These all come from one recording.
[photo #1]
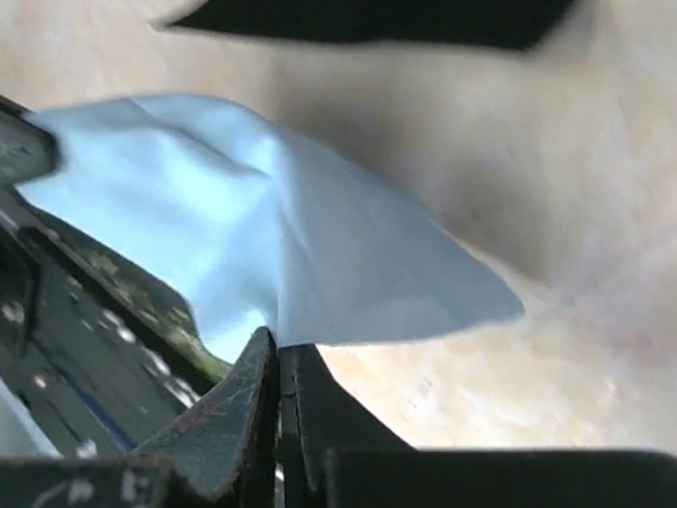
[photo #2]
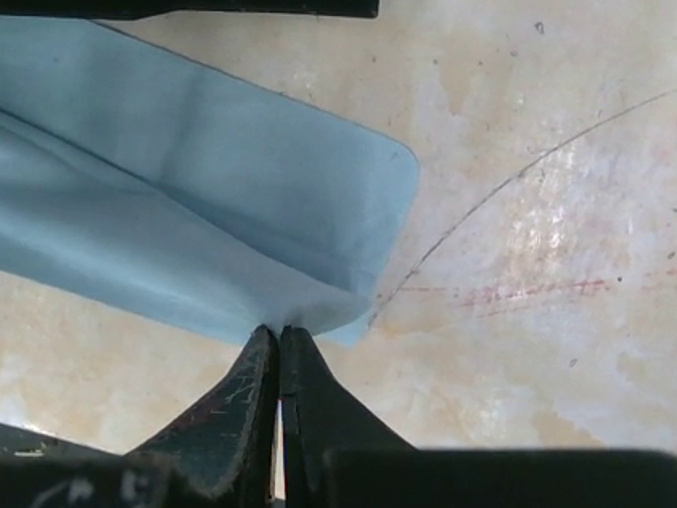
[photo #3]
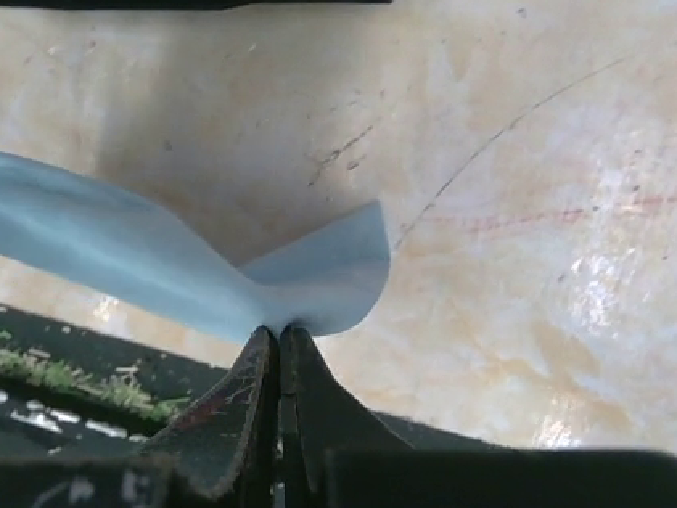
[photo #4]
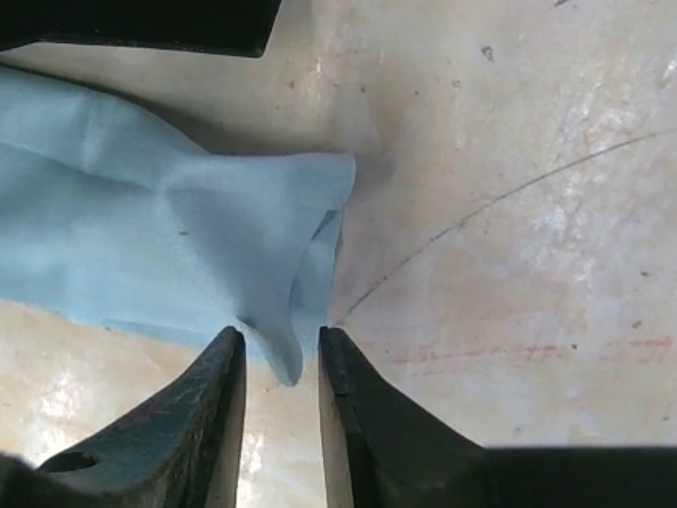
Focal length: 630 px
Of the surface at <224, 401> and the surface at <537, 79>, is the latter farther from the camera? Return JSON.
{"value": true}
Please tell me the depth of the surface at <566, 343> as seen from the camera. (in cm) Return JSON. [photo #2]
{"value_cm": 18.5}
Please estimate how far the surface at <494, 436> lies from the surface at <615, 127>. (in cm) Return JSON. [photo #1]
{"value_cm": 10.5}
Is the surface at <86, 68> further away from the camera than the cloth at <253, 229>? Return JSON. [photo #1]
{"value": true}
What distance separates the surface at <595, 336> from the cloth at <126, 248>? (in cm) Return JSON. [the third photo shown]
{"value_cm": 16.8}
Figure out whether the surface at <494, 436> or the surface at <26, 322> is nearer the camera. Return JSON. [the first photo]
{"value": "surface at <494, 436>"}
